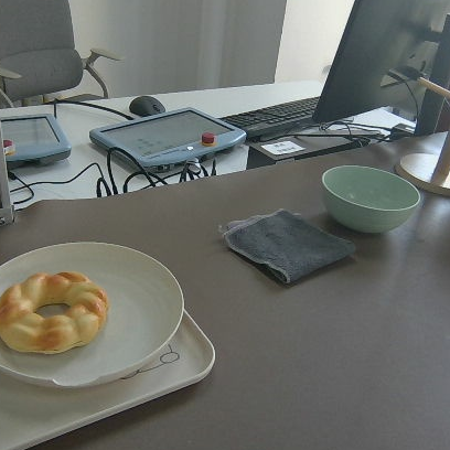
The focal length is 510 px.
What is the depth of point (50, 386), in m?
0.421
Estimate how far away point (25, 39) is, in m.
2.186
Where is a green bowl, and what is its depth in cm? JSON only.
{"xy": [363, 210], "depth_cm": 69.1}
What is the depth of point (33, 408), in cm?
41.5
